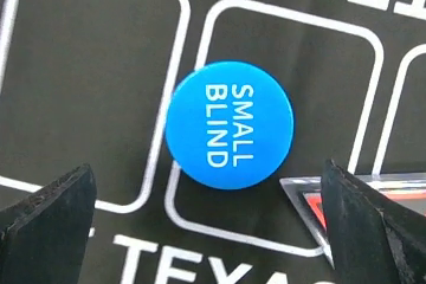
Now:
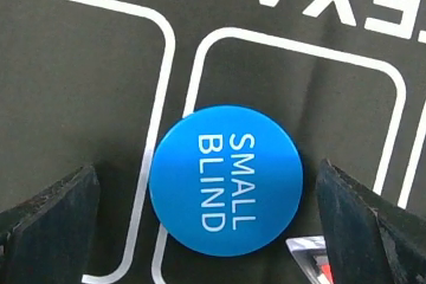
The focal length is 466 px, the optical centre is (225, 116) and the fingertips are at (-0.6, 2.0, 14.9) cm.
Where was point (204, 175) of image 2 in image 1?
[210, 118]
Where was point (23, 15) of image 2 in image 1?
out of view
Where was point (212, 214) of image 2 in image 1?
[216, 152]
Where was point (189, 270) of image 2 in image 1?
[197, 201]
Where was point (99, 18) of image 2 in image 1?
out of view
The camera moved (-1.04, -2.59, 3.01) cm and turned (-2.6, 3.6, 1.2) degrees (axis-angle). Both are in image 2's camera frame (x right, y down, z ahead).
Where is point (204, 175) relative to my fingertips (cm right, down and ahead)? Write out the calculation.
In image 1: (210, 118)
Lens distortion: small
With the camera's turn undone = (210, 118) rotated by (2.6, -3.6, -1.2) degrees = (180, 97)
Shift in y = 97 − 175 = -78 px
Pixels from centre = 97 − 116 = -19 px
Depth = (focal length × move down − pixels from centre × move ahead) / shift = (466 × (-2.59) − (-19) × 3.01) / (-78) = (-1206.94 − (-57.19)) / (-78) = -1149.75 / (-78) = 14.7 cm
Right of the camera = (x − centre x) × depth / focal length = (204 − 225) × 14.7 / 466 = -0.7 cm
Down from the camera = (y − centre y) × depth / focal length = (175 − 116) × 14.7 / 466 = 1.9 cm
From the fingertips = (right, down, depth) − fingertips = (-0.7, 1.9, 14.7) − (-0.6, 2.0, 14.9) = (-0.1, -0.1, -0.2) cm
Is that point where the fingertips would close? yes
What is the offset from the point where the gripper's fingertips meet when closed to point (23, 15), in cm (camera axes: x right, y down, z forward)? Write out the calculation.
In image 1: out of view, so can't triangulate
Depth by eye ≈ 14.6 cm
Right of the camera = (x − centre x) × depth / focal length = (23 − 225) × 14.6 / 466 = -6.3 cm
Down from the camera = (y − centre y) × depth / focal length = (15 − 116) × 14.6 / 466 = -3.2 cm
From the fingertips = (right, down, depth) − fingertips = (-6.3, -3.2, 14.6) − (-0.6, 2.0, 14.9) = (-5.7, -5.2, -0.3) cm
Is that point where the fingertips would close? no
